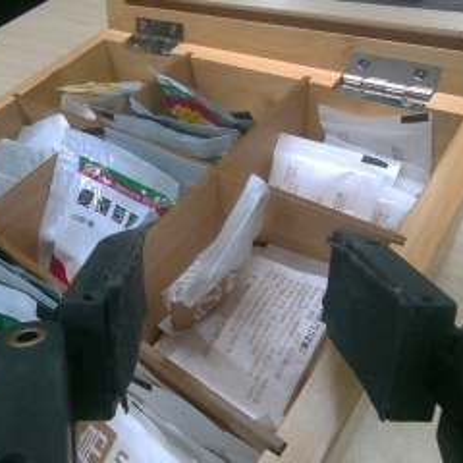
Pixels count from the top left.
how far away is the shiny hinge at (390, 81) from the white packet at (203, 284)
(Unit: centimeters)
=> It comes to 12.5 cm.
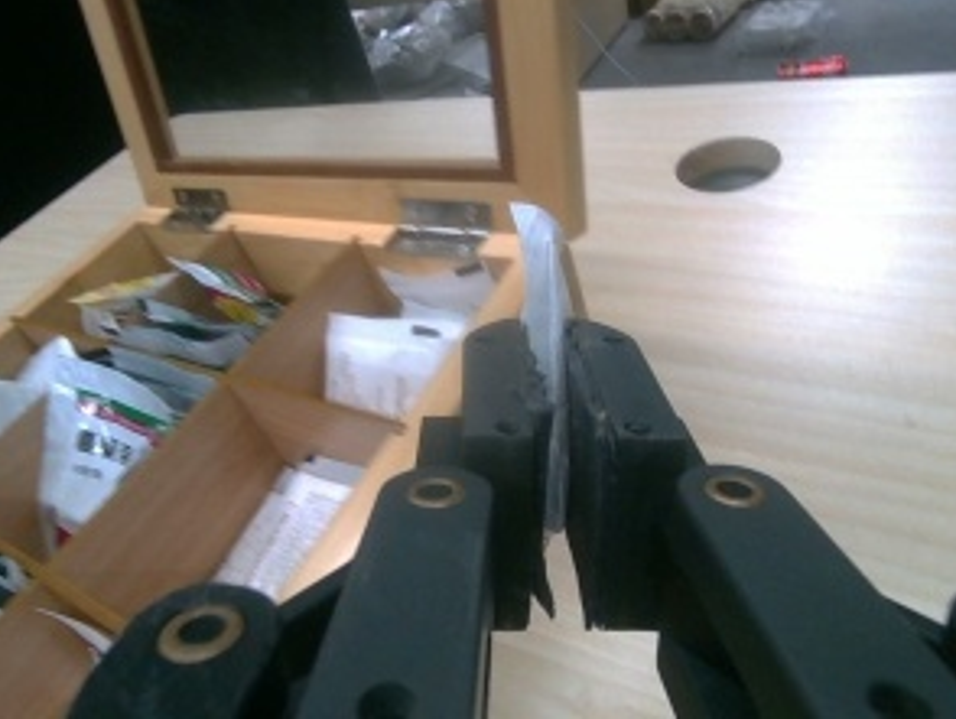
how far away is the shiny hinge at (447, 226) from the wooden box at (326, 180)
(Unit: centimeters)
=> It comes to 5.6 cm.
